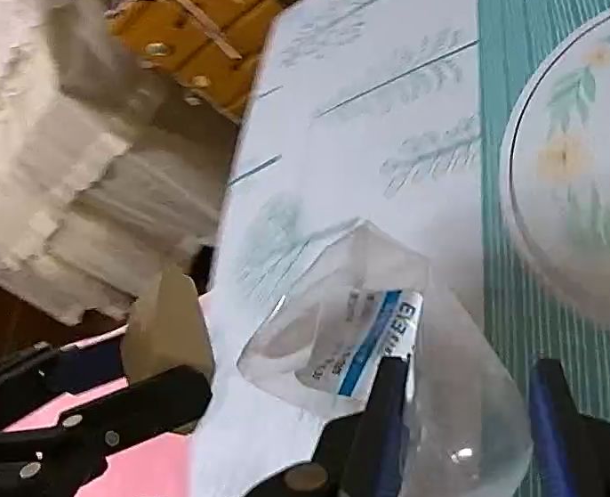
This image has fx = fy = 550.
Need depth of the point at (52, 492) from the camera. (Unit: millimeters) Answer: 128
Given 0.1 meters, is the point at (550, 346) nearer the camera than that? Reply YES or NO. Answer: NO
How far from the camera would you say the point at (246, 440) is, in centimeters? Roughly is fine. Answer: 35
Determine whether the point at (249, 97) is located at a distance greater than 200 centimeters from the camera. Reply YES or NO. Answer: NO
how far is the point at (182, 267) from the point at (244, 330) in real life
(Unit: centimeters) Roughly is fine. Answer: 136
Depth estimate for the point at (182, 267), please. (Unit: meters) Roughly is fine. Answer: 1.70
